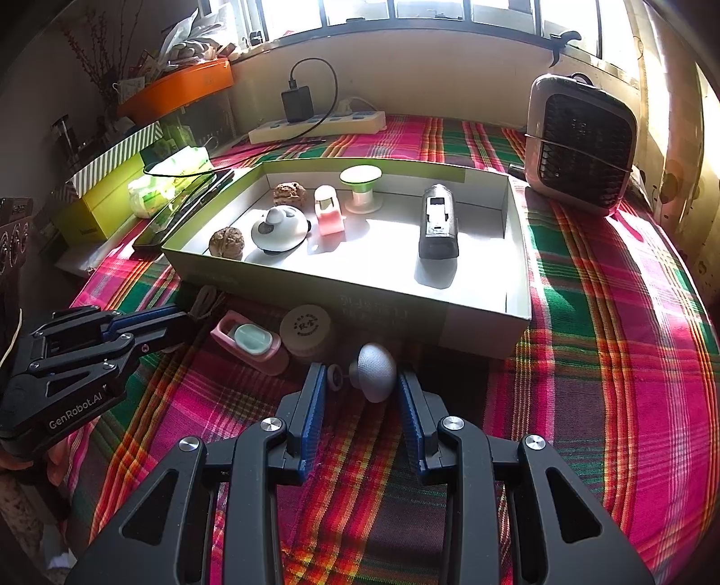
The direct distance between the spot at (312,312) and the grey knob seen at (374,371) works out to 1.9 in.
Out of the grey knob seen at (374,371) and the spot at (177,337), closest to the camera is the grey knob seen at (374,371).
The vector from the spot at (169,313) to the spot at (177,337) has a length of 0.8 in.
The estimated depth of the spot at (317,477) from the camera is 4.1 in.
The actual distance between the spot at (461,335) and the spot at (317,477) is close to 3.7 in.
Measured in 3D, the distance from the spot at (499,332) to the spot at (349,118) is 16.8 in.
